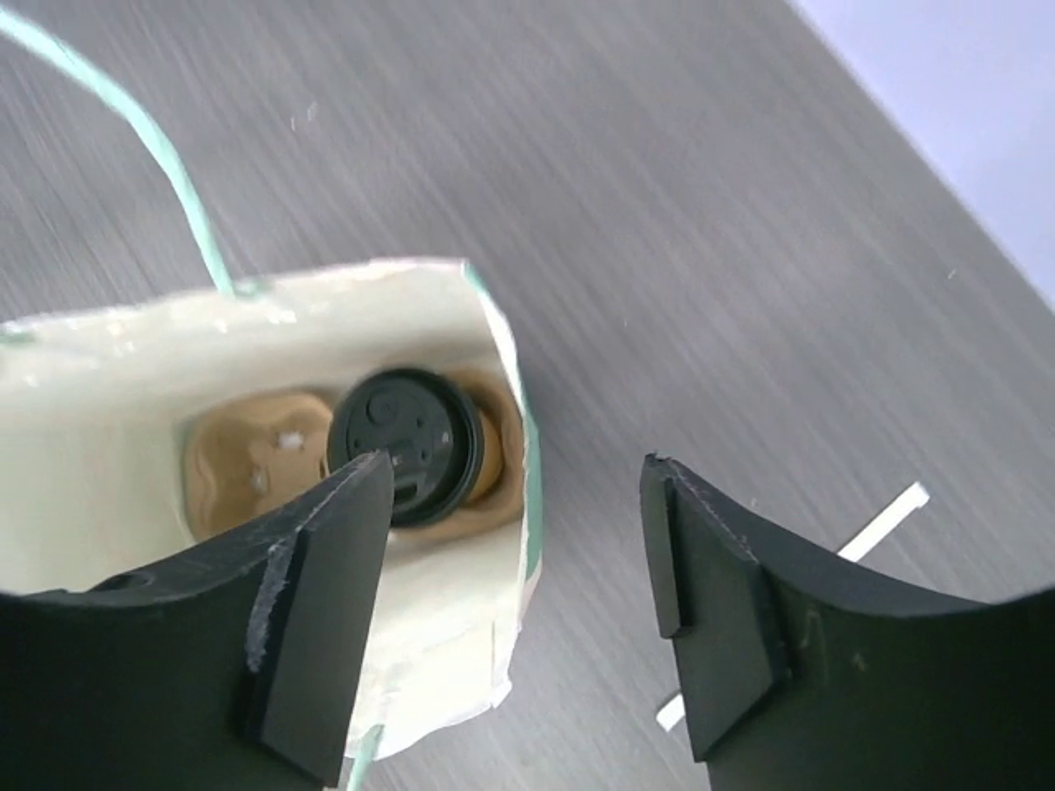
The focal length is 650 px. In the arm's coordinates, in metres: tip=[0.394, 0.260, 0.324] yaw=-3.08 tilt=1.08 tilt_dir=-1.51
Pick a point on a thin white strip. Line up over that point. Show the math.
Thin white strip: pixel (914, 498)
Going straight down, the gripper lands at: (522, 512)
Error right in the image: about 0.271 m
Error up in the image: about 0.011 m
Image right, in the arm's axes = (cos(yaw), sin(yaw)) = (cos(-3.08), sin(-3.08)) = (-0.998, -0.062)
Image up, in the arm's axes = (-sin(yaw), cos(yaw)) = (0.062, -0.998)
Move = error right * image right + error up * image up = 0.271 * (-0.998, -0.062) + 0.011 * (0.062, -0.998) = (-0.270, -0.028) m
New position = tip + move = (0.394, 0.260) + (-0.270, -0.028) = (0.124, 0.232) m
Length of the move = sqrt((-0.270)^2 + (-0.028)^2) = 0.271 m
Already lined up (within 0.02 m)? 0.271 >= 0.02, so no
